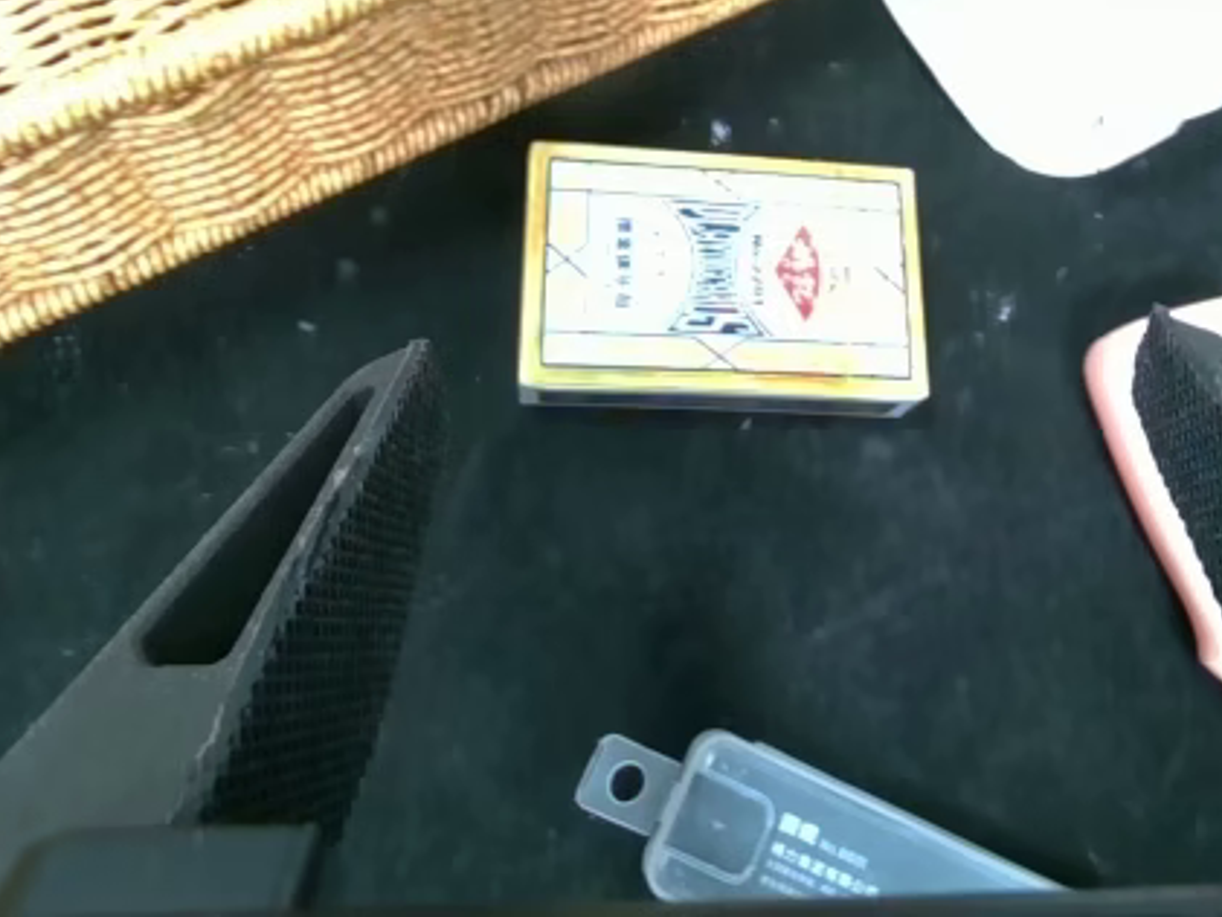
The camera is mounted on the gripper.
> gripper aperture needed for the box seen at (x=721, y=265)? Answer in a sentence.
Width-wise, the box seen at (x=721, y=265) comes in at 6.2 cm.
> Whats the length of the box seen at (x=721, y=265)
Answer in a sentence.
Measured along its longest side, the box seen at (x=721, y=265) is about 9.4 cm.
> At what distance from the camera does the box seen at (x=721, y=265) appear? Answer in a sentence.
From where the picture was taken, the box seen at (x=721, y=265) is about 22.4 cm away.
